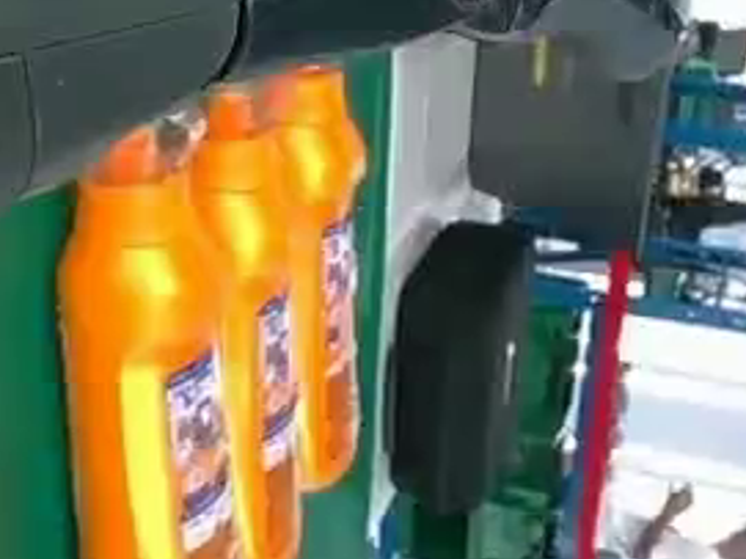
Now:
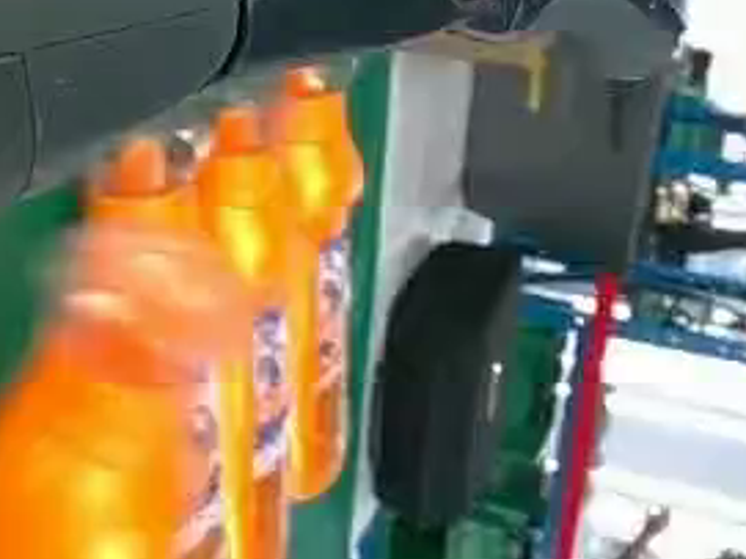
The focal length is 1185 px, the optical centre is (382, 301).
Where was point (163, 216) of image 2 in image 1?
[159, 204]
